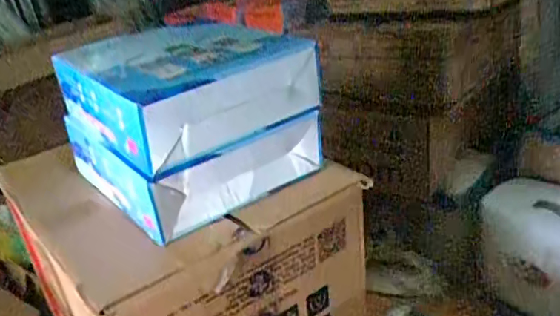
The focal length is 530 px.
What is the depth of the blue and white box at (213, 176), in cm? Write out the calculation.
Edge pixels: (77, 168), (323, 162)
Actual span ≈ 31.7 cm
Apparent span = √((323 − 77)² + (168 − 162)²) = 246 px
Distance = focal length × actual span / apparent span = 530 × 31.7 / 246 = 68.3 cm
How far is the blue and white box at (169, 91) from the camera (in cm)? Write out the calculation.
Edge pixels: (76, 116), (314, 40)
Actual span ≈ 31.3 cm
Apparent span = √((314 − 76)² + (116 − 40)²) = 250 px
Distance = focal length × actual span / apparent span = 530 × 31.3 / 250 = 66.4 cm
